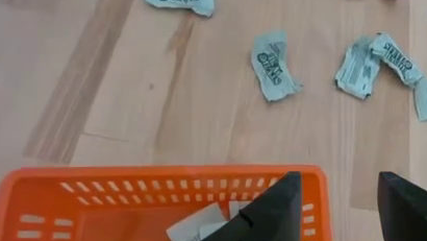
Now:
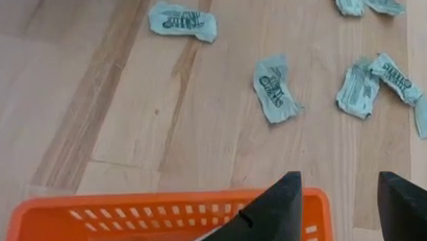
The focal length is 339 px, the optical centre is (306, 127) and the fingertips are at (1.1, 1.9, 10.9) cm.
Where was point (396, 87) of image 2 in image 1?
[396, 67]
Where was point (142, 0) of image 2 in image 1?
out of view
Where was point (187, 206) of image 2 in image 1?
[183, 180]
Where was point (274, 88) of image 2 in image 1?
[273, 66]
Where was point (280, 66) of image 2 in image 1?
[279, 43]
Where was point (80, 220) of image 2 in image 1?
[72, 193]
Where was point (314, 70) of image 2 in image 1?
[313, 48]
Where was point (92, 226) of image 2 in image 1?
[84, 200]
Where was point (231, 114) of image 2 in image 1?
[228, 90]
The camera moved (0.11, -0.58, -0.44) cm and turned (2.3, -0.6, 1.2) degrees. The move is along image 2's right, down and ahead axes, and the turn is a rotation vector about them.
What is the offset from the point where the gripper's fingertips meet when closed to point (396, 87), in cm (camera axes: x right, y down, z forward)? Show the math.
Match in image 1: (396, 67)
Lens distortion: small
Without the rotation = (396, 67) rotated by (-2.3, 0.6, -1.2) degrees = (398, 79)
Disparity in y = 79 - 87 = -8 px, too small to triangulate
Depth by eye ≈ 29.6 cm
Right of the camera = (x - centre x) · depth / focal length = (396 - 306) · 29.6 / 339 = 7.9 cm
Down from the camera = (y - centre y) · depth / focal length = (87 - 127) · 29.6 / 339 = -3.5 cm
From the fingertips = (right, down, depth) - fingertips = (7.9, -3.5, 29.6) - (1.1, 1.9, 10.9) = (6.8, -5.4, 18.7) cm
Between the fingers? no
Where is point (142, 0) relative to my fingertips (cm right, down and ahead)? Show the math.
Match in image 1: out of view, so can't triangulate
Depth by eye ≈ 27.5 cm
Right of the camera = (x - centre x) · depth / focal length = (142 - 306) · 27.5 / 339 = -13.3 cm
Down from the camera = (y - centre y) · depth / focal length = (0 - 127) · 27.5 / 339 = -10.3 cm
From the fingertips = (right, down, depth) - fingertips = (-13.3, -10.3, 27.5) - (1.1, 1.9, 10.9) = (-14.4, -12.2, 16.6) cm
Between the fingers? no
